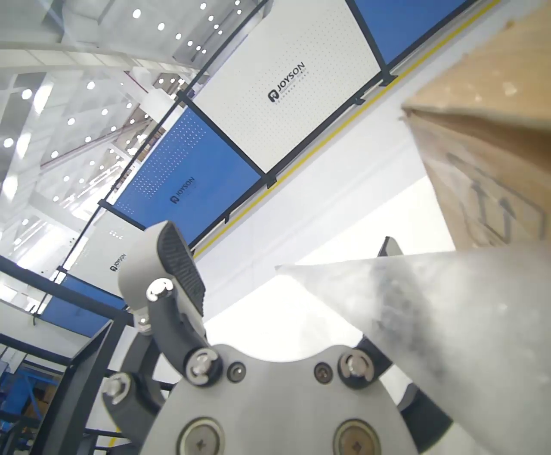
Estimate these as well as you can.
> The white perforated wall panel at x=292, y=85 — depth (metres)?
1.853 metres.
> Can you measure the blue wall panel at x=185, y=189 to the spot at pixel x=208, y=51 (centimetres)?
481.5 centimetres.
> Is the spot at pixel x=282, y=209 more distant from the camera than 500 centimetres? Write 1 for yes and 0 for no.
0
